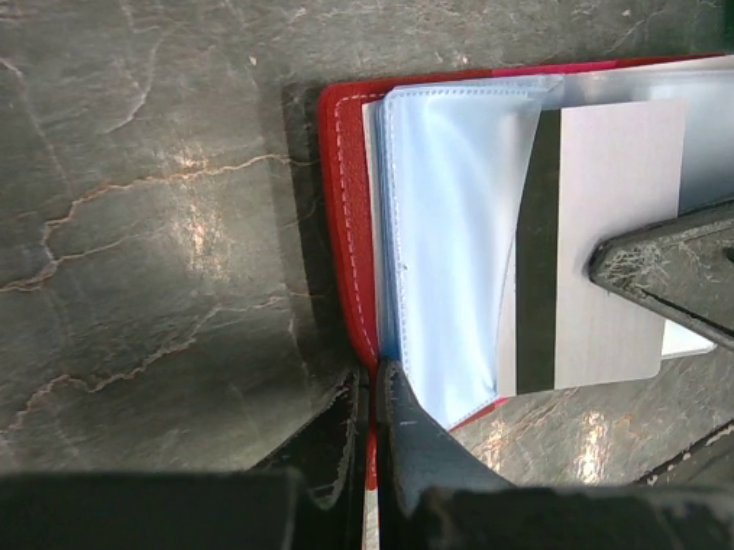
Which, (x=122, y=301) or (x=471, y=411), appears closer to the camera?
(x=122, y=301)

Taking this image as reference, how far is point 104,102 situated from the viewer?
106 millimetres

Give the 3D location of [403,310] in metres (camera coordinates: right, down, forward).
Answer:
(0.009, 0.009, 0.142)

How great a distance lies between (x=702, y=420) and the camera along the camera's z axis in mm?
289

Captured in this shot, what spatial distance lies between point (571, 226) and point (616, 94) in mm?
40

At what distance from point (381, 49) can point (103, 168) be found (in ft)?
0.222

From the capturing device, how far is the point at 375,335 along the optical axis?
0.143 metres

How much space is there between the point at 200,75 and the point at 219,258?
3.7 centimetres

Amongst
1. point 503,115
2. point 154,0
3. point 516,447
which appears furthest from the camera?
point 516,447

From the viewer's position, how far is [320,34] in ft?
0.412

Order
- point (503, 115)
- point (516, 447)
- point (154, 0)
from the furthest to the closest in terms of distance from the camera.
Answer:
point (516, 447) → point (503, 115) → point (154, 0)

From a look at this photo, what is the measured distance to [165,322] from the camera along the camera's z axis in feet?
0.396

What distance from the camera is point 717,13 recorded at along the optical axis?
0.685ft

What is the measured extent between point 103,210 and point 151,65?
0.094ft

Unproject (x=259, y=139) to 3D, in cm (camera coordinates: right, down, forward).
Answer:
(-2.3, -2.9, 12.3)

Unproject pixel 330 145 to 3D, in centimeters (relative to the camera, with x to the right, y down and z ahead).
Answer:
(-0.8, -2.8, 12.5)

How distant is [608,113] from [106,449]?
14.8 centimetres

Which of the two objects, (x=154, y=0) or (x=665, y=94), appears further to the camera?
(x=665, y=94)

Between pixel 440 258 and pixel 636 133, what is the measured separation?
6.5cm

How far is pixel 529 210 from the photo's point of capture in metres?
0.157

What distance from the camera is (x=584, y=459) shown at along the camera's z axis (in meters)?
0.230

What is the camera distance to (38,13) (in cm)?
9.7

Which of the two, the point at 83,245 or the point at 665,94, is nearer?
the point at 83,245
